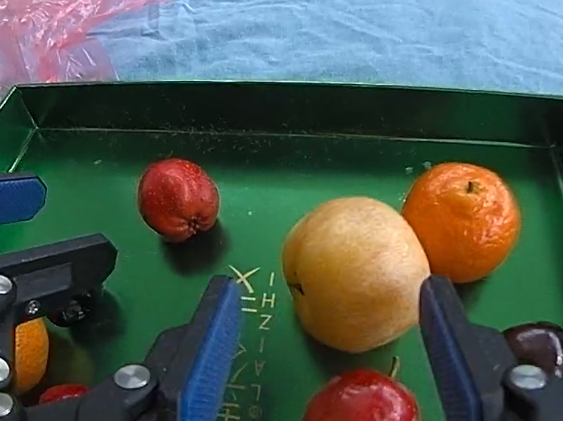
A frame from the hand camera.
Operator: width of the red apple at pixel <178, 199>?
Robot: 3.2 cm
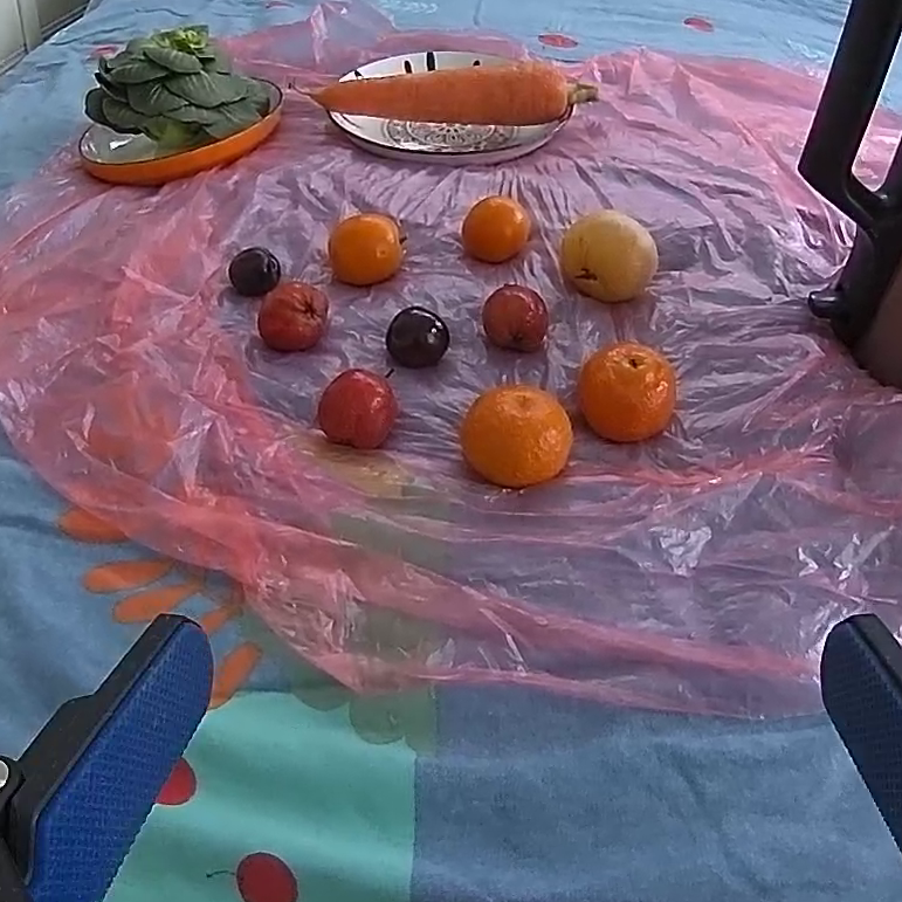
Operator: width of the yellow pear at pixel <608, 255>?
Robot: 5.3 cm
